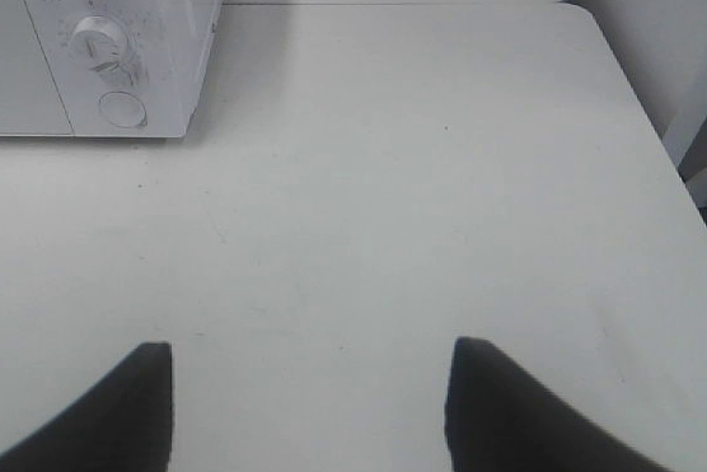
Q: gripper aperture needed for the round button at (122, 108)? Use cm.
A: roughly 3.5 cm
